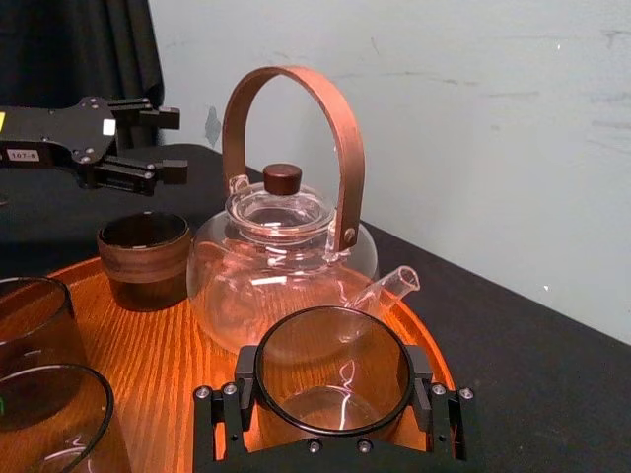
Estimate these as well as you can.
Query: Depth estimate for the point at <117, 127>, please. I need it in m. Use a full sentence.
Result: The point at <117, 127> lies at roughly 0.342 m from the camera.
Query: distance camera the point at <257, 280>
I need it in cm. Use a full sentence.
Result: The point at <257, 280> has a depth from the camera of 24.8 cm.
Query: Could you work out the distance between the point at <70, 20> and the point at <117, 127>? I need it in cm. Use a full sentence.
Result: The straight-line distance between the point at <70, 20> and the point at <117, 127> is 70.1 cm.
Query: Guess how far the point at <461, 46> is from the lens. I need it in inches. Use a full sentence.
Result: From where the picture was taken, the point at <461, 46> is about 14.2 in away.
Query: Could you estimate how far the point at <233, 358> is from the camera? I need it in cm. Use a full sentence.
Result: The point at <233, 358> lies at roughly 27.2 cm from the camera.
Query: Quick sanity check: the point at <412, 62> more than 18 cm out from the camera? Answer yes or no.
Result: Yes.
